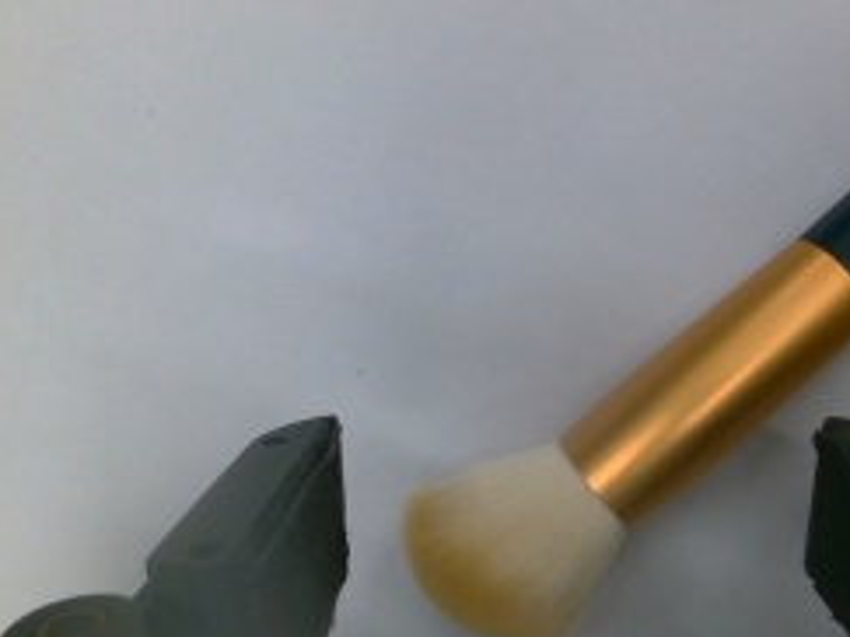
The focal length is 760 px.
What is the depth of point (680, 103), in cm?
12.0
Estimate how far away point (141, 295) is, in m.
0.139
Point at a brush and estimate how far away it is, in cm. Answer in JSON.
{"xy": [512, 526], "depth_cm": 10.3}
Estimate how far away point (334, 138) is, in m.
0.131
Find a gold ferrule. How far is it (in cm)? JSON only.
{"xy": [655, 432], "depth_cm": 10.6}
